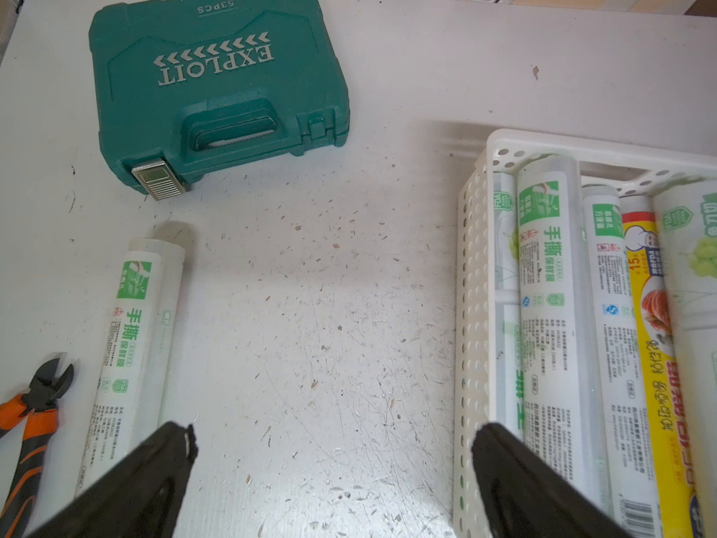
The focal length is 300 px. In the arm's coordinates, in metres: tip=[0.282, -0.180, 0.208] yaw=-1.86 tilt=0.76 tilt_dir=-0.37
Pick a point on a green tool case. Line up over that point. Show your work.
Green tool case: pixel (222, 84)
Where the gripper would land: (319, 387)
Offset right in the image ≈ -0.099 m
Offset up in the image ≈ 0.268 m
Image right, in the arm's axes = (cos(yaw), sin(yaw)) = (cos(-1.86), sin(-1.86)) = (-0.285, -0.958)
Image up, in the arm's axes = (-sin(yaw), cos(yaw)) = (0.958, -0.285)
Move = offset right × image right + offset up × image up = -0.099 × (-0.285, -0.958) + 0.268 × (0.958, -0.285) = (0.285, 0.018) m
Goal = tip + move = (0.282, -0.180) + (0.285, 0.018) = (0.567, -0.162) m
Distance to move = √(0.285² + 0.018²) = 0.286 m
Lined up to begin with (within 0.02 m)? 0.286 ≥ 0.02, so no
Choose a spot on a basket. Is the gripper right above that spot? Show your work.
Basket: pixel (634, 169)
Where the gripper would land: (319, 387)
Offset right in the image ≈ 0.294 m
Offset up in the image ≈ 0.182 m
Image right, in the arm's axes = (cos(yaw), sin(yaw)) = (cos(-1.86), sin(-1.86)) = (-0.285, -0.958)
Image up, in the arm's axes = (-sin(yaw), cos(yaw)) = (0.958, -0.285)
Move = offset right × image right + offset up × image up = 0.294 × (-0.285, -0.958) + 0.182 × (0.958, -0.285) = (0.091, -0.334) m
Goal = tip + move = (0.282, -0.180) + (0.091, -0.334) = (0.373, -0.514) m
Distance to move = √(0.091² + (-0.334)²) = 0.346 m
Lined up (within 0.02 m)? 0.346 ≥ 0.02, so no
